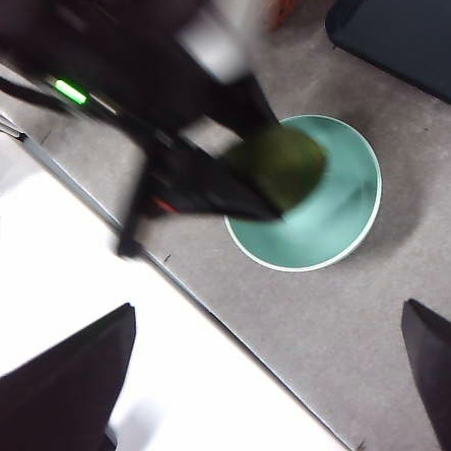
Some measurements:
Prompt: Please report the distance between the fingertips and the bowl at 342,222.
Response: 25.8 cm from the fingertips.

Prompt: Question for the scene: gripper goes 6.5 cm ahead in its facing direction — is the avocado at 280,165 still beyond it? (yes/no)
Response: Yes

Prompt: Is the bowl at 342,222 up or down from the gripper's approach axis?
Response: It's down in the gripper's frame.

